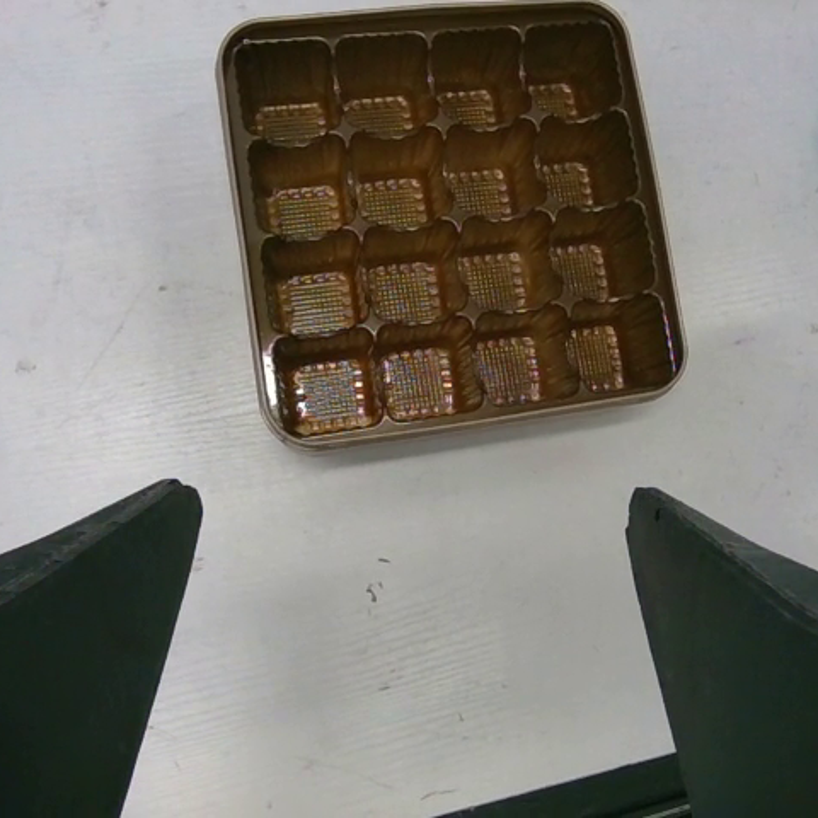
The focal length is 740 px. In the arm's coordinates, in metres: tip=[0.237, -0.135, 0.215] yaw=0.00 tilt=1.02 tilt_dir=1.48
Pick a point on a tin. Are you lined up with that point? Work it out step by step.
Tin: at (454, 256)
Where the gripper would land if it went straight down: (363, 507)
Error right in the image ≈ 0.040 m
Error up in the image ≈ 0.117 m
Image right, in the arm's axes = (cos(yaw), sin(yaw)) = (cos(0.00), sin(0.00)) = (1.000, 0.000)
Image up, in the arm's axes = (-sin(yaw), cos(yaw)) = (0.000, 1.000)
Move = error right × image right + error up × image up = 0.040 × (1.000, 0.000) + 0.117 × (0.000, 1.000) = (0.040, 0.117) m
Target = tip + move = (0.237, -0.135) + (0.040, 0.117) = (0.277, -0.018) m
Length of the move = √(0.040² + 0.117²) = 0.124 m
Lined up (within 0.02 m)? 0.124 ≥ 0.02, so no
